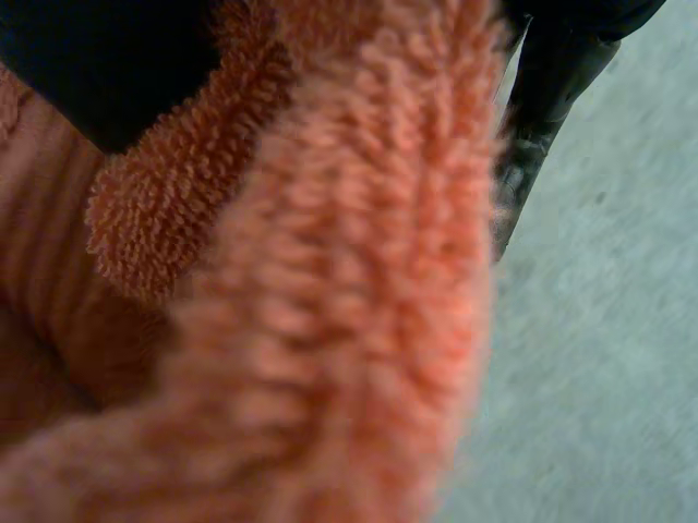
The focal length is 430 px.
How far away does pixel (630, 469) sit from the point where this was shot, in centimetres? 49.0
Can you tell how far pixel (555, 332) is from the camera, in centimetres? 47.6
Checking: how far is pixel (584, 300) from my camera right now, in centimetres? 46.9
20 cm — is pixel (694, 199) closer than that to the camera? nope
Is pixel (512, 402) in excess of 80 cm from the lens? nope
